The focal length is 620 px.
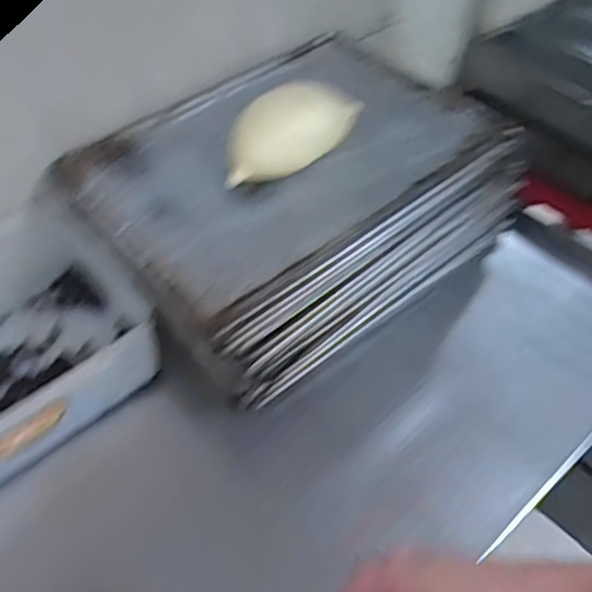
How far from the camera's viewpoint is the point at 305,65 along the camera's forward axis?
85.8 cm

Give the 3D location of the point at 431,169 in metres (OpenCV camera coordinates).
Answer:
(0.163, -0.152, 0.742)

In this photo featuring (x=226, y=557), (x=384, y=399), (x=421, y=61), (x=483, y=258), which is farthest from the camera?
(x=421, y=61)

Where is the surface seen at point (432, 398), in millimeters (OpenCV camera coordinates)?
(155, 117, 704)

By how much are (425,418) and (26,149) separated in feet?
1.84

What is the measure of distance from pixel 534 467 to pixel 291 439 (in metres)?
0.27

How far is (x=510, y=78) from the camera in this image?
1193mm

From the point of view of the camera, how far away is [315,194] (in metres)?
0.71

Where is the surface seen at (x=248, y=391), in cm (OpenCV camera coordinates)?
(-5.0, 10.1, 65.5)

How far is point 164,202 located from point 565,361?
0.51 metres

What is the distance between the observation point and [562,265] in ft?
2.72

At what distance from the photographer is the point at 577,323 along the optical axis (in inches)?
30.25

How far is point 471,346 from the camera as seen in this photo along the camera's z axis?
735mm

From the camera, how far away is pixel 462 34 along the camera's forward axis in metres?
1.17

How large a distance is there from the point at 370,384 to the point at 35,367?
40.3 cm

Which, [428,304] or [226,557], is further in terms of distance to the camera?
[428,304]

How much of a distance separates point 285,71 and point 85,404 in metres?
0.51

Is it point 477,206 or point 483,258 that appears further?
point 483,258

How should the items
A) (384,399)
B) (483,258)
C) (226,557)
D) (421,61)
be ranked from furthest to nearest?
1. (421,61)
2. (483,258)
3. (384,399)
4. (226,557)

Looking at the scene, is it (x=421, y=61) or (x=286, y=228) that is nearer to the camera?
(x=286, y=228)

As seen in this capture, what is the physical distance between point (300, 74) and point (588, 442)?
0.58m

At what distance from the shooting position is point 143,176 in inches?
28.83

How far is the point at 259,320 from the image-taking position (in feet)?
1.98
